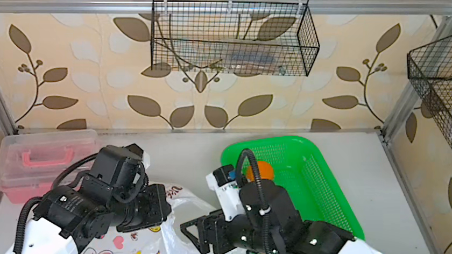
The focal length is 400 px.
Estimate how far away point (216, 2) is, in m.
0.925
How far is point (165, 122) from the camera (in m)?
1.252
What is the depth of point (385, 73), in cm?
110.4
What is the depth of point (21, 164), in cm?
99.9
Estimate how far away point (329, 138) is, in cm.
122.6
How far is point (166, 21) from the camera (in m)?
0.970
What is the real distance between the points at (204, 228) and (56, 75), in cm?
69.9
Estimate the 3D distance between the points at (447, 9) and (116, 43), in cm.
80.2
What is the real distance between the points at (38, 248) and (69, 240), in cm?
3.7
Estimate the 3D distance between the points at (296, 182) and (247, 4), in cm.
48.6
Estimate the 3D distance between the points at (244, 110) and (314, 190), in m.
0.331
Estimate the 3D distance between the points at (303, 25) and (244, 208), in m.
0.600
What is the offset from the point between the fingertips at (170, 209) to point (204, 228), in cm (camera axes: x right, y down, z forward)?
5.7, 2.5, -8.3
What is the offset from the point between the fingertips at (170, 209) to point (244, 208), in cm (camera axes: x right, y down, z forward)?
10.9, -1.7, -17.7
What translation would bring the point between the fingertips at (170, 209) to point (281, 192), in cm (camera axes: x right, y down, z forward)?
16.0, -4.1, -18.5
